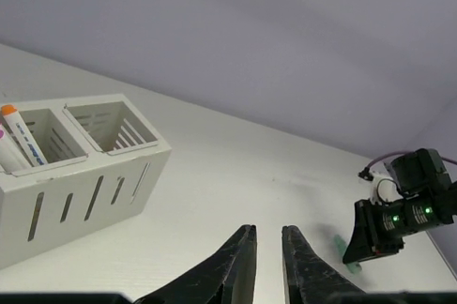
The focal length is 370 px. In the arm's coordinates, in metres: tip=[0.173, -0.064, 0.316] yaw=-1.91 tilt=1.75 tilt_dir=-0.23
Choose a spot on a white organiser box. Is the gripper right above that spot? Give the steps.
White organiser box: pixel (107, 157)
Going straight down, the gripper lands: below the image
Error right in the image ≈ -0.102 m
Error up in the image ≈ 0.217 m
Image right, in the arm's axes = (cos(yaw), sin(yaw)) = (cos(-1.91), sin(-1.91)) = (-0.333, -0.943)
Image up, in the arm's axes = (-sin(yaw), cos(yaw)) = (0.943, -0.333)
Move = error right * image right + error up * image up = -0.102 * (-0.333, -0.943) + 0.217 * (0.943, -0.333) = (0.239, 0.024) m
New position = tip + move = (0.173, -0.064) + (0.239, 0.024) = (0.412, -0.040) m
Distance to move = sqrt(0.239^2 + 0.024^2) = 0.240 m
Lined up (within 0.02 m)? 0.240 >= 0.02, so no
